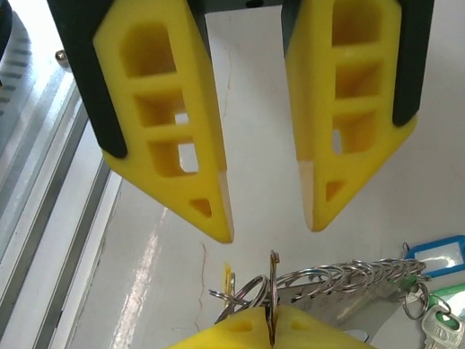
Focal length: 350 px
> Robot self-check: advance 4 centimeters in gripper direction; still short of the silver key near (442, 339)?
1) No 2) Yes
2)
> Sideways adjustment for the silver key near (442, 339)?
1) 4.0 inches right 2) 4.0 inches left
1)
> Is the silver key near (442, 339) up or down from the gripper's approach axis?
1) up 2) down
2)
